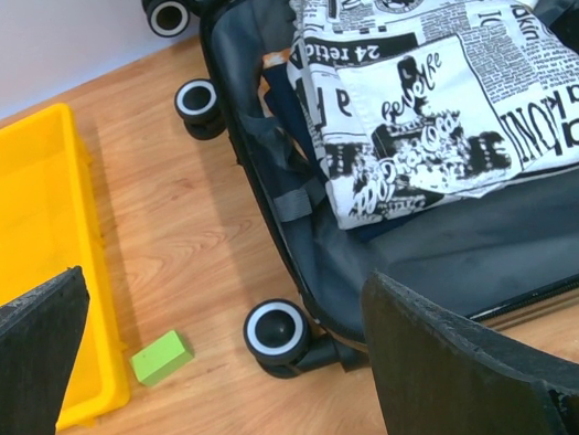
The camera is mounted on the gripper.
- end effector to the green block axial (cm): 9.6
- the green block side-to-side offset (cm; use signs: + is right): -5.9
